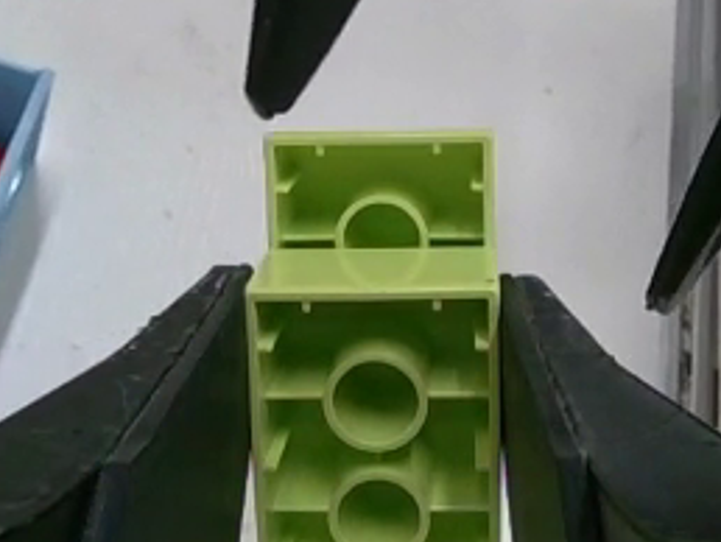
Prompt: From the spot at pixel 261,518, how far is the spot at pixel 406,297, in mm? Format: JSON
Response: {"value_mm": 35}

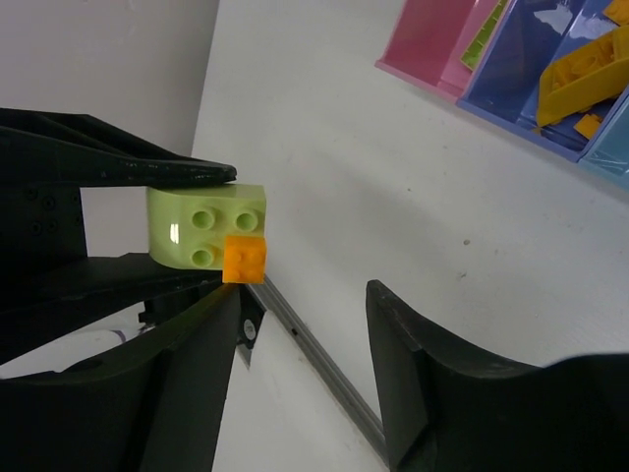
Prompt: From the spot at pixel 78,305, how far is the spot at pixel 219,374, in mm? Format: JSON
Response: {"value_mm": 60}

